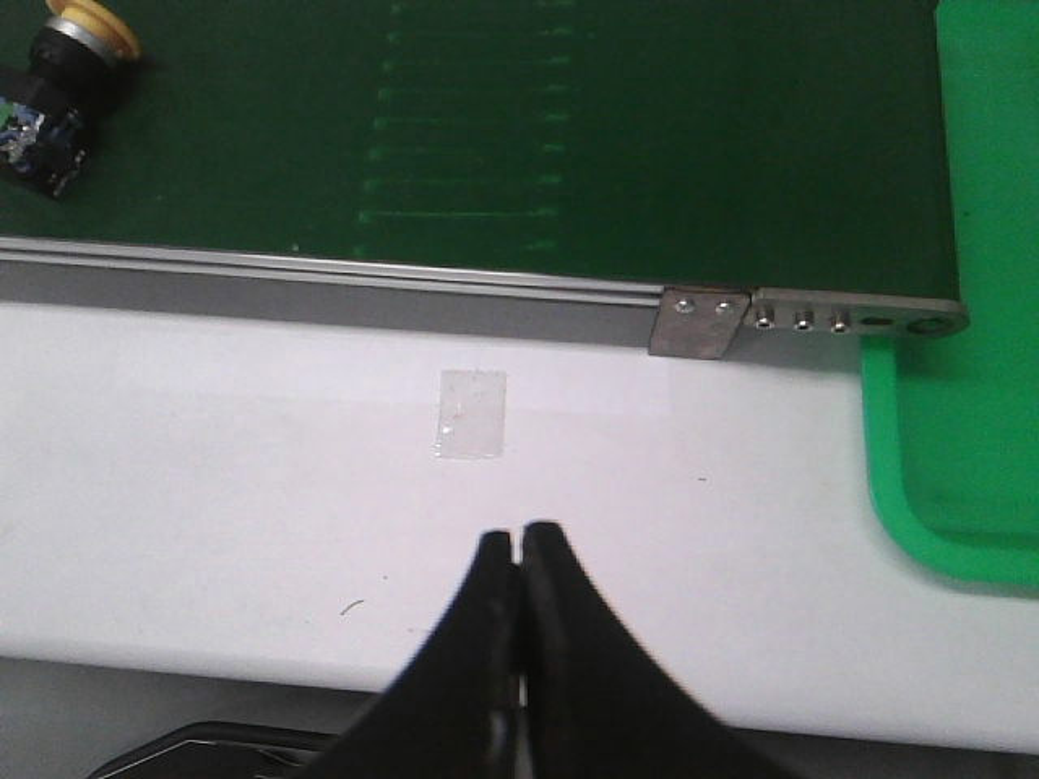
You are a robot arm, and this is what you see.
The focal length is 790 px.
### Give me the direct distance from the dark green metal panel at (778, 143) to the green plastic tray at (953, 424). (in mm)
143

